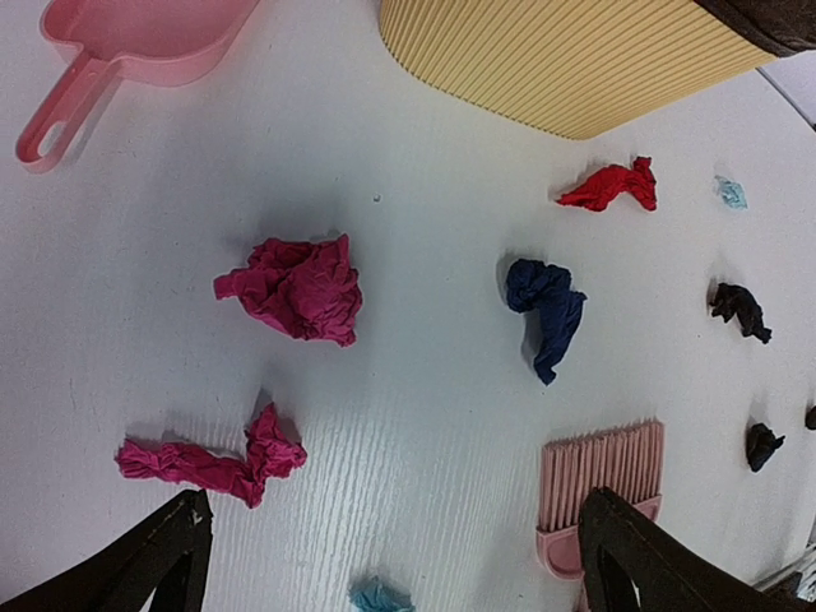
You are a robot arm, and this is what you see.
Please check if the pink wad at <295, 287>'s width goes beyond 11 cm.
No
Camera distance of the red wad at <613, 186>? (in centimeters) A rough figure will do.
28 cm
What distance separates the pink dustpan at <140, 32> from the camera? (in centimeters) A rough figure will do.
21 cm
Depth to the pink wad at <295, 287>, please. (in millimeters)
207 mm
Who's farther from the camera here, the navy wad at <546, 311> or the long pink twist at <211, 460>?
The navy wad
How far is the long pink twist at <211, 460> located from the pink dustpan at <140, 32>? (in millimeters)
268 mm
